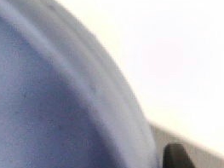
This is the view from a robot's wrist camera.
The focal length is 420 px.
1. Estimate the real-world distance between the spot at <92, 14> and the spot at <95, 114>.
[A] 308 mm
[B] 535 mm
A
2. Of the spot at <35, 40> and the spot at <92, 14>, which one is farther from the camera?
[A] the spot at <92, 14>
[B] the spot at <35, 40>
A
3. How far is the spot at <43, 118> from the spot at <0, 19>?
[A] 81 mm
[B] 18 mm
[C] 39 mm
C
4. Tell me if the spot at <144, 85> is farther away than the spot at <43, 118>.
[A] Yes
[B] No
A
5. What's the z-distance of the spot at <71, 153> from the camera?
[A] 258 mm
[B] 152 mm
B
6. Need depth of the spot at <0, 19> from the camera.
[A] 152 mm
[B] 473 mm
[C] 268 mm
A
7. Depth estimate for the spot at <95, 114>, please.
[A] 75 mm
[B] 113 mm
B
